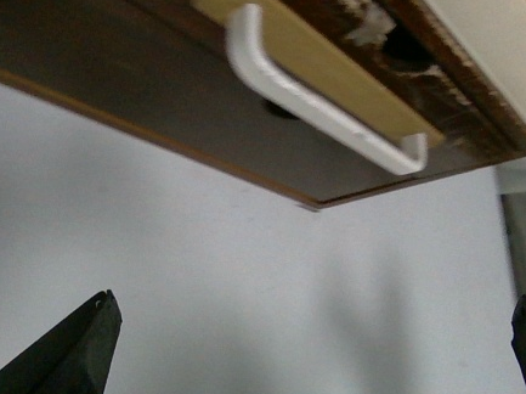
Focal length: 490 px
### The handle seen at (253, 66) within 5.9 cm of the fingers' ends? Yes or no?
No.

